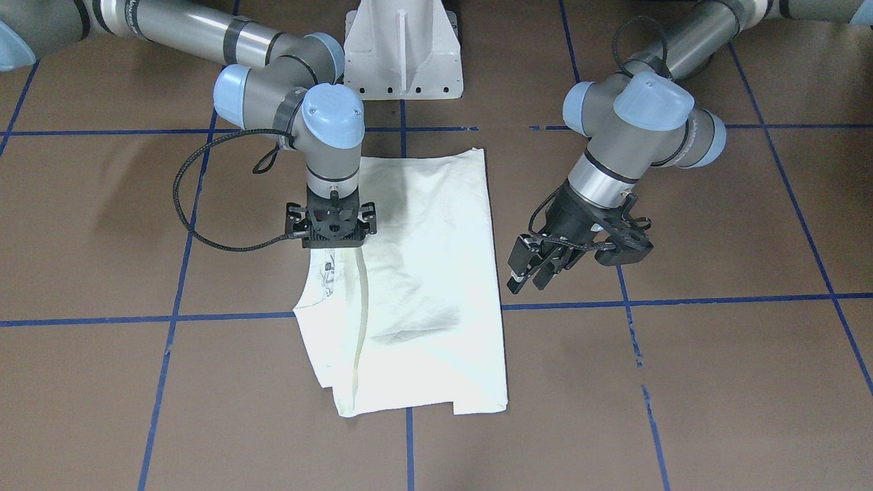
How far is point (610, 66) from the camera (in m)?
1.10
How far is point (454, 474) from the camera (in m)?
0.73
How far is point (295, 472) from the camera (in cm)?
72.1
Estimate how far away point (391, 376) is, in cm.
77.3
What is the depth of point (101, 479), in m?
0.70
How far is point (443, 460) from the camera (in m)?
0.73
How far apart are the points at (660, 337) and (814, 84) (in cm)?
78.2
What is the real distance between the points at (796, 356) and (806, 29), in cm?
88.9
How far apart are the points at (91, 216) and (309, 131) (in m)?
0.58
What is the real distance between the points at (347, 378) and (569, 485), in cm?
38.4
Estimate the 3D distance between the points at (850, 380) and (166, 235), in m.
1.25
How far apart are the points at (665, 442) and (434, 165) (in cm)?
63.5
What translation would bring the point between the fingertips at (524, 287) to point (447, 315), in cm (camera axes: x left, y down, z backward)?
11.6, 5.7, -10.6
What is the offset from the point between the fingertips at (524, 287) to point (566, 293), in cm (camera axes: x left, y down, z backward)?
-10.2, 2.3, -14.4
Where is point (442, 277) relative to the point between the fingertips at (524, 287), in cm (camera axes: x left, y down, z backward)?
12.3, -0.6, -13.7
